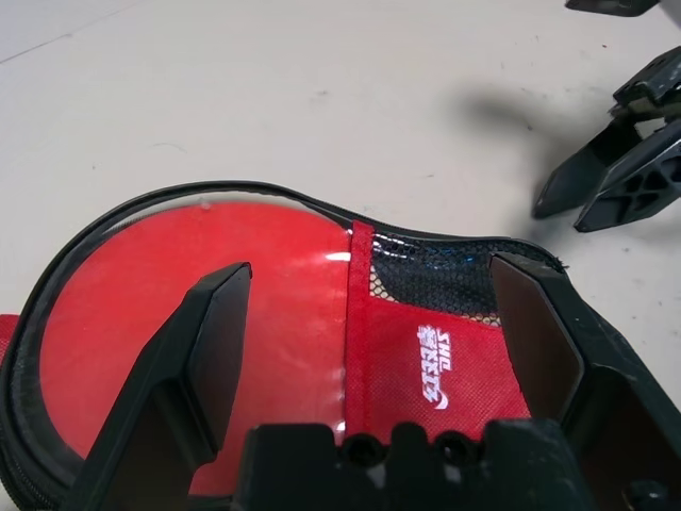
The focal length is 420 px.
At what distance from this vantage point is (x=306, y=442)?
6.3 cm

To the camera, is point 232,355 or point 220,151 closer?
point 232,355

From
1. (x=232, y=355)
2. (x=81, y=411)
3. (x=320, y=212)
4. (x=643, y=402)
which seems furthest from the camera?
(x=320, y=212)

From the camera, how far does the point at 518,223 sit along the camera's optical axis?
262 millimetres

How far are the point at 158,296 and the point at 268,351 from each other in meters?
0.058

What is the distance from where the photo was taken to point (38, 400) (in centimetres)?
16.5

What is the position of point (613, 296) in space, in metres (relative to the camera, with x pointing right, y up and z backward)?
(0.157, -0.022, -0.240)

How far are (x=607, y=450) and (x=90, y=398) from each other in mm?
176

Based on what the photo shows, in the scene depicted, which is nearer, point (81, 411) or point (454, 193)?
point (81, 411)

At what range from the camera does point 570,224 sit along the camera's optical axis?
0.880ft

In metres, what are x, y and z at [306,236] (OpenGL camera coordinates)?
(-0.018, 0.011, -0.222)

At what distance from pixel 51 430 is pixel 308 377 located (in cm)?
10.0

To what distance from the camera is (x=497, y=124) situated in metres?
0.313

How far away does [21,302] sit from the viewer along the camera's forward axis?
0.617 feet

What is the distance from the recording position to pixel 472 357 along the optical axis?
0.632 feet

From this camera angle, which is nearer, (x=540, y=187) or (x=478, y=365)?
(x=478, y=365)

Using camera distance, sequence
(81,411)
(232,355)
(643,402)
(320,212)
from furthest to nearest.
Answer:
(320,212)
(81,411)
(232,355)
(643,402)

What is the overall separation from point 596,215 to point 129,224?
0.242m

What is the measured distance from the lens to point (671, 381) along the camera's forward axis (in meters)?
0.214

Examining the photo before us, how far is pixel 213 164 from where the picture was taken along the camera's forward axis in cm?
25.2

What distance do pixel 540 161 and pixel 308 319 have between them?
20.9 cm

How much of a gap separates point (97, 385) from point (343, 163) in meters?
0.180

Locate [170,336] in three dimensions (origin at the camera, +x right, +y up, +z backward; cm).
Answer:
(-3.5, -1.6, -8.6)
